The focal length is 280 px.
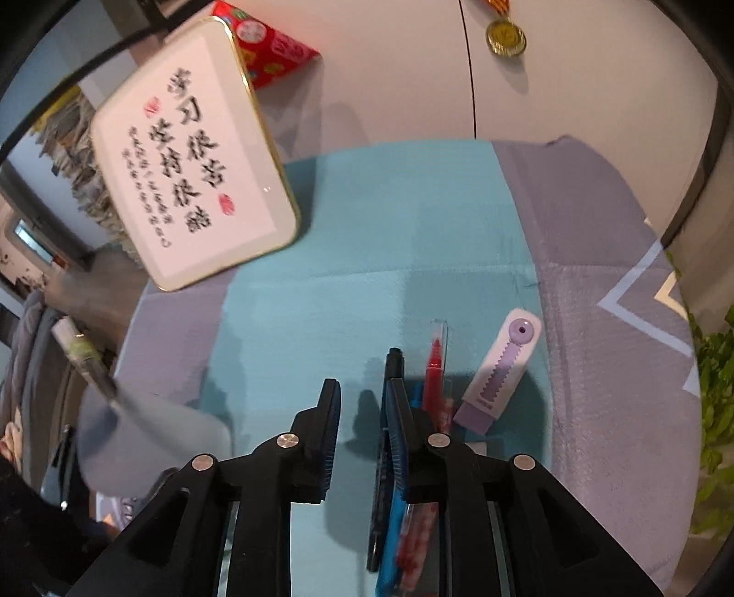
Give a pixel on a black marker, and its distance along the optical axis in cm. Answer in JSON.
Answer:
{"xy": [394, 362], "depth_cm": 16.3}

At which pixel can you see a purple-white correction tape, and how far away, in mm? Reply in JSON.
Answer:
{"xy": [499, 367], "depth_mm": 139}

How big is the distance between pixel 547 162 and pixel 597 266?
0.451 ft

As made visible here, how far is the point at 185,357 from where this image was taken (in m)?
0.22

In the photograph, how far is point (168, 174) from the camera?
0.619ft

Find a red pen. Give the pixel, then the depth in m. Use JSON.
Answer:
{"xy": [433, 367], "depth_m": 0.153}

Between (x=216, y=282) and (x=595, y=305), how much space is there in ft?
1.05

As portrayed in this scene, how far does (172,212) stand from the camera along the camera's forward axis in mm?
211

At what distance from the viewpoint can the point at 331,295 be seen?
0.672 feet

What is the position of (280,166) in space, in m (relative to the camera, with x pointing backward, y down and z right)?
(-0.199, -0.118, -0.068)

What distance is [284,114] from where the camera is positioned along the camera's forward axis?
0.42m

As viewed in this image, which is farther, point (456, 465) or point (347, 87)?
point (347, 87)

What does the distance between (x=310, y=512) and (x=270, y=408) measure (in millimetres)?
75

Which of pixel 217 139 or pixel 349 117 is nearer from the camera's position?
pixel 217 139

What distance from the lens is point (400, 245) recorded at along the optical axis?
21.0 centimetres

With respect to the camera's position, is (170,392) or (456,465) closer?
(456,465)

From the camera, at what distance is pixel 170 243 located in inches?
9.03

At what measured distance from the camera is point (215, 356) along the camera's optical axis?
209mm

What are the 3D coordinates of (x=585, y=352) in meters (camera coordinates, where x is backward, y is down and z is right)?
(-0.138, 0.024, 0.140)

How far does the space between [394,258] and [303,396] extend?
0.12 metres
